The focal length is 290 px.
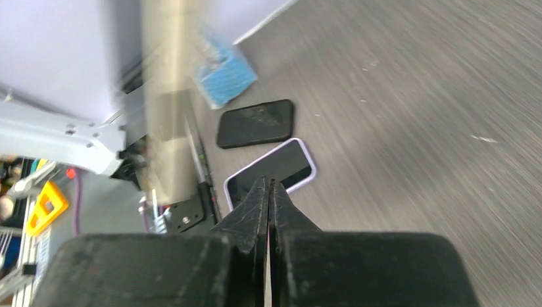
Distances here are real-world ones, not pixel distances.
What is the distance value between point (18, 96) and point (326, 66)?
2.167ft

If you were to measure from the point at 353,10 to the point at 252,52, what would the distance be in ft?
0.680

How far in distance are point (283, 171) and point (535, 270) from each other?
0.302 metres

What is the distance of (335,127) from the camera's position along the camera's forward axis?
431mm

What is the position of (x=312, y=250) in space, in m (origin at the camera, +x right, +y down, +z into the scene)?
(0.005, 0.011, 0.033)

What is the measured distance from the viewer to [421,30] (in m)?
0.418

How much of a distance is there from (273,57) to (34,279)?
74.0 centimetres

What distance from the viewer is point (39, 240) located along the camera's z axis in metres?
0.710

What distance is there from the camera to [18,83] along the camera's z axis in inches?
23.91

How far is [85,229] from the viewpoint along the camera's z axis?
0.636m

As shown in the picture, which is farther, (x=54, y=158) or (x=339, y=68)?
(x=339, y=68)

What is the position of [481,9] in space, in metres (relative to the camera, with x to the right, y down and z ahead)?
(0.291, -0.199, 0.386)

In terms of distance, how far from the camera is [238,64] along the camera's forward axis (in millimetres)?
516

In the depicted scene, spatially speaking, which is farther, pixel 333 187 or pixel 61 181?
pixel 61 181

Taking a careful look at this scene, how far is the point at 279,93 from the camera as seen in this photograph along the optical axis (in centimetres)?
50.8

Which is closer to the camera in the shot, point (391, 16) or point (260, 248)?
point (260, 248)

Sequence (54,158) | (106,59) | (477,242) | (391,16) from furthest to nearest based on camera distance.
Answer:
1. (106,59)
2. (391,16)
3. (54,158)
4. (477,242)

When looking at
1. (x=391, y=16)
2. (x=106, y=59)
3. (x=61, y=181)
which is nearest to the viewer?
(x=391, y=16)

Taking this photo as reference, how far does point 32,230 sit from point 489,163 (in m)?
0.955

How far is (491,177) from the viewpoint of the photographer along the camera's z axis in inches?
12.34

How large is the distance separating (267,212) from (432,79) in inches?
15.08

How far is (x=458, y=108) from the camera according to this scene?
14.00 inches

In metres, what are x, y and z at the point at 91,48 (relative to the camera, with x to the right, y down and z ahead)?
(-0.381, -0.222, 0.605)
